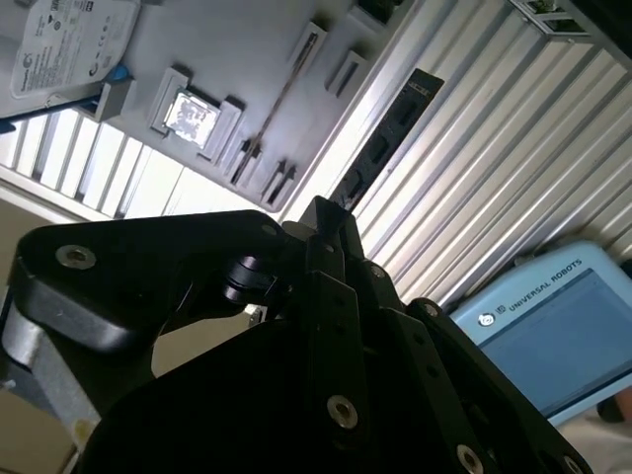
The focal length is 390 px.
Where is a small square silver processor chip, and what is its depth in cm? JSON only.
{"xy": [192, 118], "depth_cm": 31.6}
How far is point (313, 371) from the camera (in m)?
0.067
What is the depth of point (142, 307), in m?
0.069
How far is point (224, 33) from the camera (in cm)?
29.7
